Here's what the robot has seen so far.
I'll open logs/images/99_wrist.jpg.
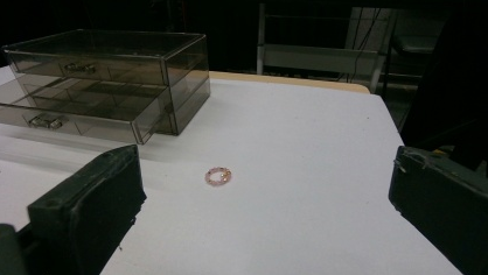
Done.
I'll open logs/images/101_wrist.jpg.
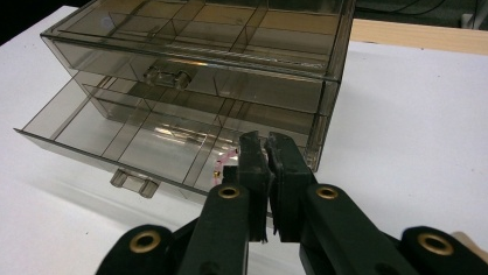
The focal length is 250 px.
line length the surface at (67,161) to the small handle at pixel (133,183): 5.0 in
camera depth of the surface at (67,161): 9.9 in
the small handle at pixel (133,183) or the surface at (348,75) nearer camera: the small handle at pixel (133,183)
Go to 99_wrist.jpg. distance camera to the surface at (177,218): 9.0 in
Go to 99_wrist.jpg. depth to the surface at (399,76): 85.8 in
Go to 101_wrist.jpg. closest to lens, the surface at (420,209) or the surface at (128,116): the surface at (420,209)
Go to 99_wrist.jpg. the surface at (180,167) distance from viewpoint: 11.3 in
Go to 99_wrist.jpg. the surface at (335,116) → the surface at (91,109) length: 13.7 in
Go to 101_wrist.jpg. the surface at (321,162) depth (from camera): 8.9 in
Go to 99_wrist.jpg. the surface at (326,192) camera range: 10.0 in
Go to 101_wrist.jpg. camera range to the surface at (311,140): 6.6 in
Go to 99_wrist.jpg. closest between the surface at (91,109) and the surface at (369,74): the surface at (91,109)
